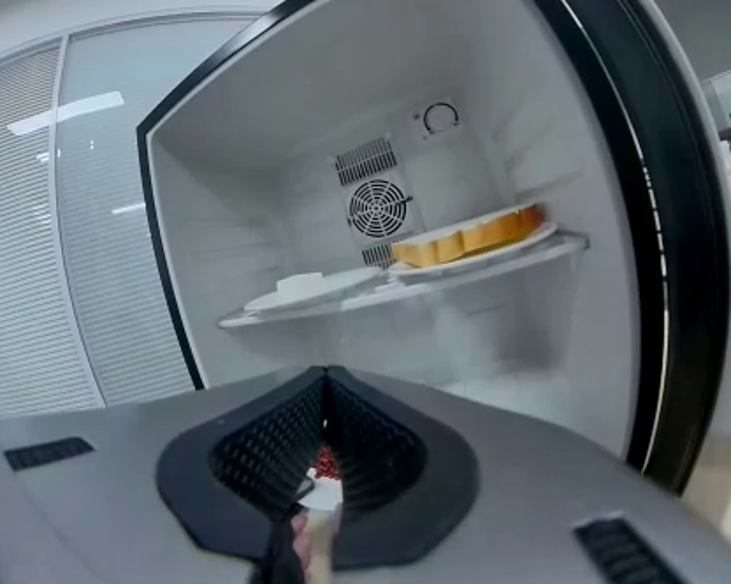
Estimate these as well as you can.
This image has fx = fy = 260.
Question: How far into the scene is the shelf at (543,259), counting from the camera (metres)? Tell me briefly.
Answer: The z-distance from the camera to the shelf at (543,259) is 0.172 m.

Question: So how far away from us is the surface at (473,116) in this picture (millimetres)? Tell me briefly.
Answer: Seen from the camera, the surface at (473,116) lies at a depth of 287 mm.

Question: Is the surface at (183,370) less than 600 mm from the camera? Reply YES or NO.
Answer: NO

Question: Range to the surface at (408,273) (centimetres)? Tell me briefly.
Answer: In this image, the depth of the surface at (408,273) is roughly 20.1 cm.

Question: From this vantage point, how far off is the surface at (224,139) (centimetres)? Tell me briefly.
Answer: The camera is separated from the surface at (224,139) by 26.3 cm.

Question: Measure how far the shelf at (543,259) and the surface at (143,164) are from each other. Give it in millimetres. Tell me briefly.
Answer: Going straight from the shelf at (543,259) to the surface at (143,164) covers 403 mm.

